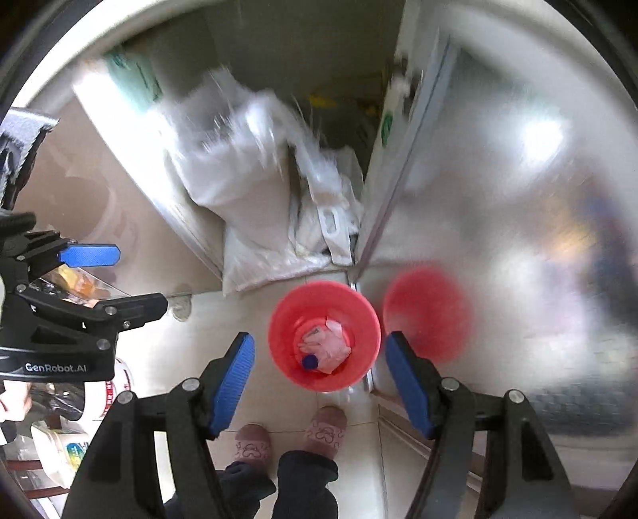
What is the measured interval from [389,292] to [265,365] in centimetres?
42.6

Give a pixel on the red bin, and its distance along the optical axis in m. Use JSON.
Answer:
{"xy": [324, 335], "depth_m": 0.634}

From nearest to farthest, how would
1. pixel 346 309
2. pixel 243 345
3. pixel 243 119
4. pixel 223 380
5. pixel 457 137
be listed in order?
pixel 223 380, pixel 243 345, pixel 457 137, pixel 243 119, pixel 346 309

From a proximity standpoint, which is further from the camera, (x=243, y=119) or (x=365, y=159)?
(x=365, y=159)

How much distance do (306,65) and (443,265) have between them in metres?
0.348

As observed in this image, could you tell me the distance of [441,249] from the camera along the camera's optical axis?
0.218 m

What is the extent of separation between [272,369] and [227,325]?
0.602ft

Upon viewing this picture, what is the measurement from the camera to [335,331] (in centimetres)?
63.8

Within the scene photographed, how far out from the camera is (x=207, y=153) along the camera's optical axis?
0.240m

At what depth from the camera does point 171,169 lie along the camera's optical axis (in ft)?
0.982

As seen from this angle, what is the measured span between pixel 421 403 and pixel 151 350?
832mm

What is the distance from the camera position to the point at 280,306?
1.509ft

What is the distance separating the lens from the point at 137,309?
102 mm

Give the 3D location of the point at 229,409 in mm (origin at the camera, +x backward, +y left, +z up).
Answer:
(-75, 33, -50)

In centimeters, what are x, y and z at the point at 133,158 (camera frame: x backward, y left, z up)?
(-20.9, 23.2, 14.3)

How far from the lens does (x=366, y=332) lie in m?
0.495

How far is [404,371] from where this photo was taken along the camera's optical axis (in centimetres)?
8.8

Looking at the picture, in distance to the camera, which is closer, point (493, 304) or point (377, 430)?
point (493, 304)
